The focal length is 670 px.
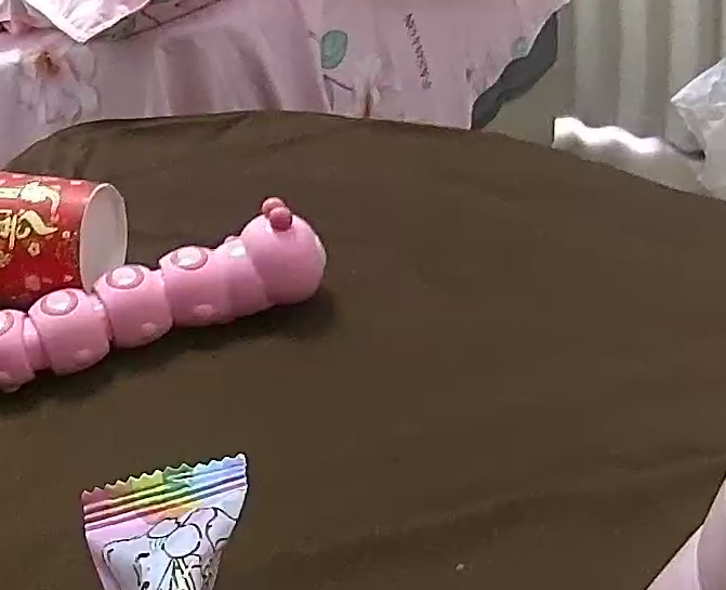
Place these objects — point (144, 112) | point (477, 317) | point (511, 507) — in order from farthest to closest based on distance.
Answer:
1. point (144, 112)
2. point (477, 317)
3. point (511, 507)

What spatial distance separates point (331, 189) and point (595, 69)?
190.3 cm

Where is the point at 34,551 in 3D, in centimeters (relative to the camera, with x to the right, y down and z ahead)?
(-8.9, 7.0, 15.8)

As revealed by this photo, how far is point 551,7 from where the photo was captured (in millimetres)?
1397

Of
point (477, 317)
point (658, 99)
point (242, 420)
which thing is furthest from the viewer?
point (658, 99)

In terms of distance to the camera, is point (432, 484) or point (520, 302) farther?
point (520, 302)

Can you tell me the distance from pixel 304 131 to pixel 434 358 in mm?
207

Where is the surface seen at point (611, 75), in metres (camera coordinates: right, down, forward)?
(0.808, -0.708, 1.930)

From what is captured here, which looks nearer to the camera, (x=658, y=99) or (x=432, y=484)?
(x=432, y=484)

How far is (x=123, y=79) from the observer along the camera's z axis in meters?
0.48

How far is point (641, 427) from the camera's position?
0.22 meters

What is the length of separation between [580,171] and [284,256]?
22.9cm

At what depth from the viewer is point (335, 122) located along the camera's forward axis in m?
0.41

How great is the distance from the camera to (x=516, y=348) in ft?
0.81

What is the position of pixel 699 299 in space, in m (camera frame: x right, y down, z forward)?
(0.161, -0.007, 0.291)

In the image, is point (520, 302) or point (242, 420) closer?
point (242, 420)

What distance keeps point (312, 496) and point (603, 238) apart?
0.22 meters

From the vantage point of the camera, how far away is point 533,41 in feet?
4.12

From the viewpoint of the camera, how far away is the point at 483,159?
381 mm

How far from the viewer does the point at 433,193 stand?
1.128 ft

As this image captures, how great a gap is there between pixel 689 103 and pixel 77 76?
58.22 inches

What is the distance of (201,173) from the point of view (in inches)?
14.05

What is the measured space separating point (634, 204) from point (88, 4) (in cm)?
36.7
